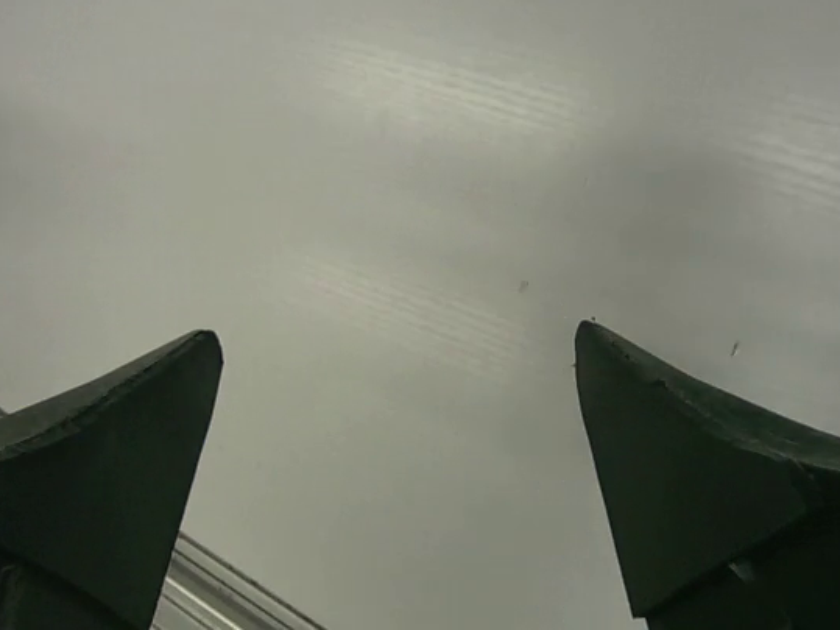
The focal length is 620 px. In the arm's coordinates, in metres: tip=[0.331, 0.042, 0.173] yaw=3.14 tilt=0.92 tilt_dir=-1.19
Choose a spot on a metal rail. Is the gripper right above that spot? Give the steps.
Metal rail: at (229, 591)
Going straight down, the gripper lands at: (550, 287)
Error right in the image ≈ -0.215 m
Error up in the image ≈ -0.205 m
Image right, in the arm's axes = (cos(yaw), sin(yaw)) = (cos(3.14), sin(3.14)) = (-1.000, 0.002)
Image up, in the arm's axes = (-sin(yaw), cos(yaw)) = (-0.002, -1.000)
Move = error right × image right + error up × image up = -0.215 × (-1.000, 0.002) + (-0.205) × (-0.002, -1.000) = (0.215, 0.205) m
Target = tip + move = (0.331, 0.042) + (0.215, 0.205) = (0.546, 0.247) m
Distance to move = √(0.215² + 0.205²) = 0.297 m
Lined up (within 0.02 m)? 0.297 ≥ 0.02, so no
